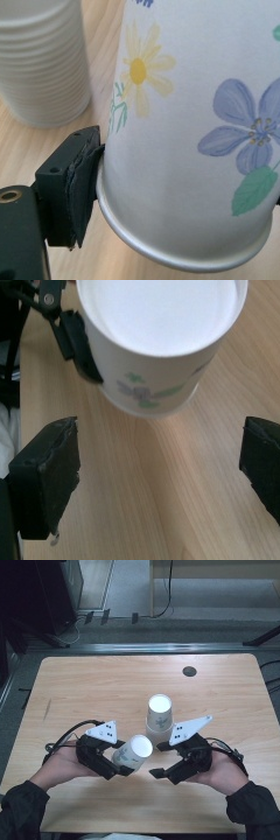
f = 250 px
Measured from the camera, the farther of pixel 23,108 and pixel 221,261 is pixel 23,108.
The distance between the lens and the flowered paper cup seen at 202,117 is 56 mm.
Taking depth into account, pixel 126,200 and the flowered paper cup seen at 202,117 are 36 mm apart.
